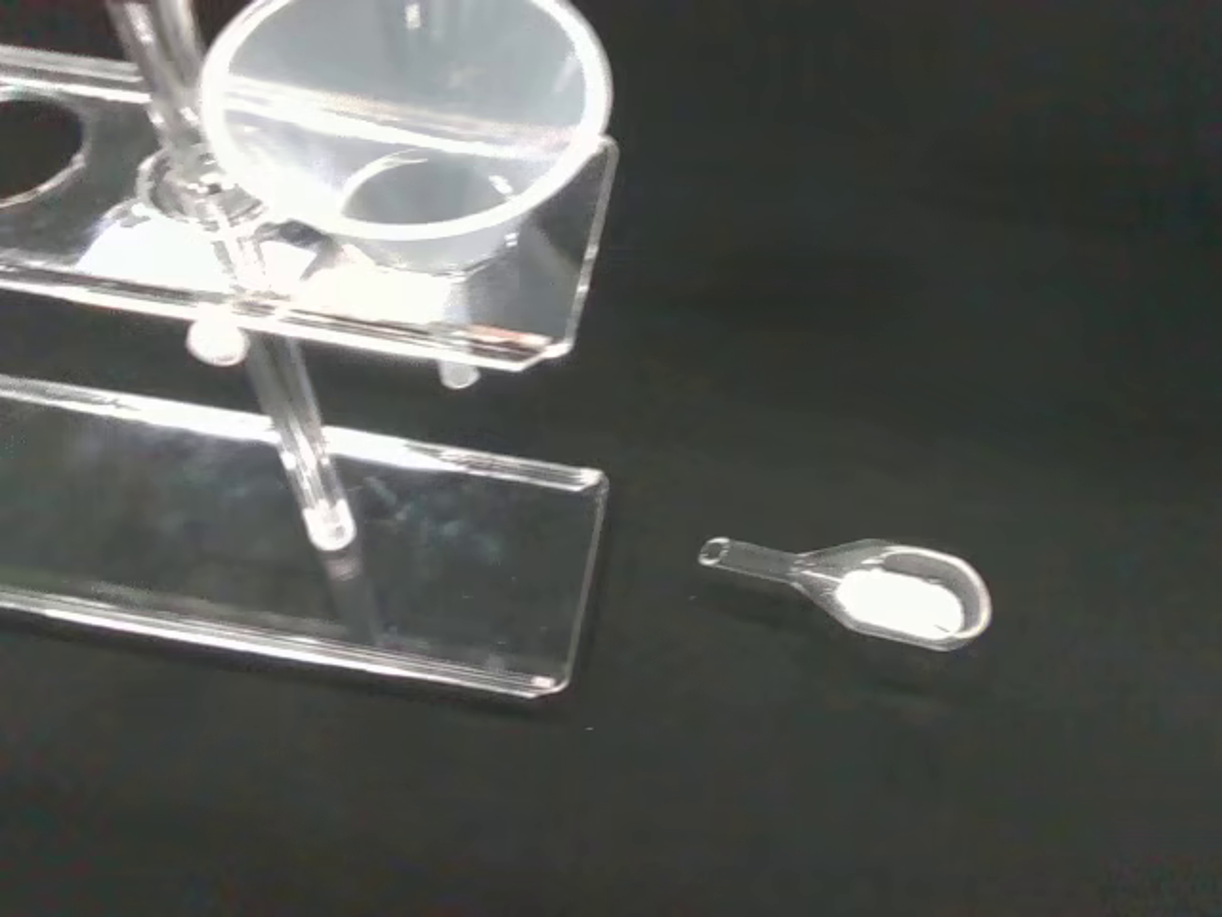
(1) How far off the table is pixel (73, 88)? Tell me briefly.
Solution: It's 18.6 cm up.
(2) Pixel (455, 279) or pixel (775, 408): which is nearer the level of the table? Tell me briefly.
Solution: Pixel (775, 408) is lower.
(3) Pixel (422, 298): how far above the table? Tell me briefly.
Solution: It's 18.2 cm up.
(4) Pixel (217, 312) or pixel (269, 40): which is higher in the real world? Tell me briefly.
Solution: Pixel (269, 40) is higher.
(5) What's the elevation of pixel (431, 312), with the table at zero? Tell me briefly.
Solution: Its height is 18.1 cm.
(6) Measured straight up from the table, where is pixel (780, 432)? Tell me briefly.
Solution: Its height is 0.0 cm.
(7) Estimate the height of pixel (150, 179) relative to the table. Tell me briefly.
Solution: Its height is 18.4 cm.
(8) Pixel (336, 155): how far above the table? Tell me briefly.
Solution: It's 19.1 cm up.
